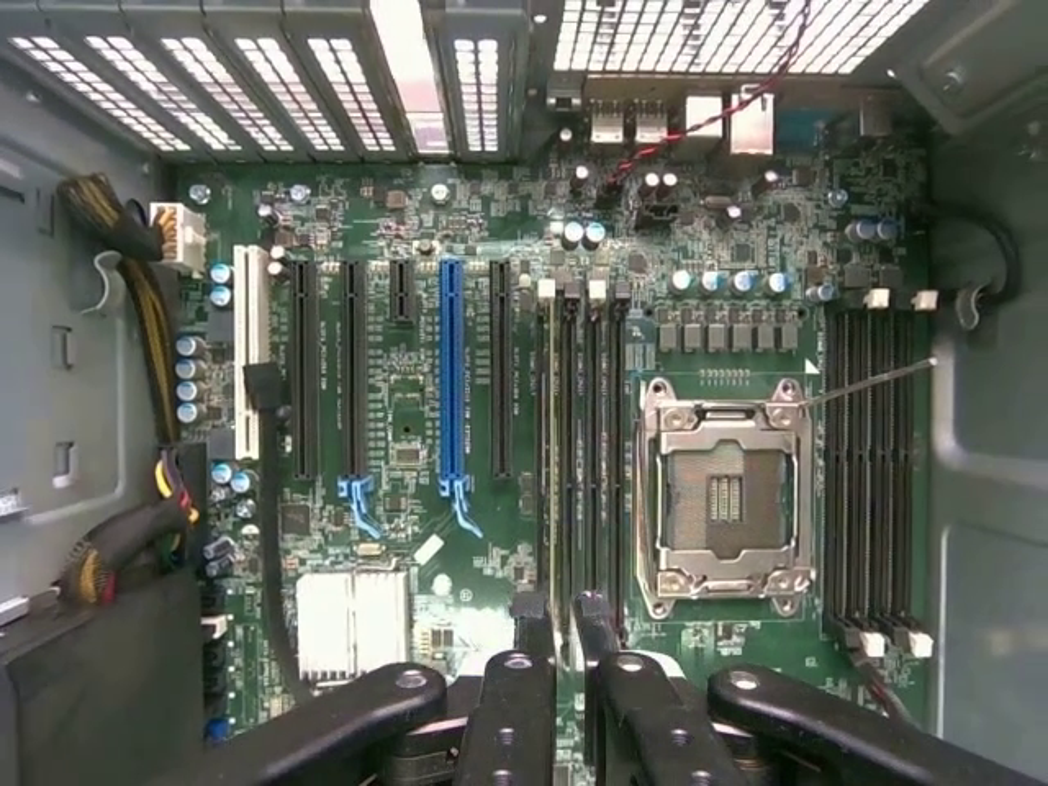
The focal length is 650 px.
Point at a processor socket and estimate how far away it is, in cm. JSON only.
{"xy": [719, 493], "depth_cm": 27.4}
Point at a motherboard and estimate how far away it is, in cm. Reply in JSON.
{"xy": [411, 408], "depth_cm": 27.2}
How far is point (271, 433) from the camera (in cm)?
25.7
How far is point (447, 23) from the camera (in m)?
0.169
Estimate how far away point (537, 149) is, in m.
0.272
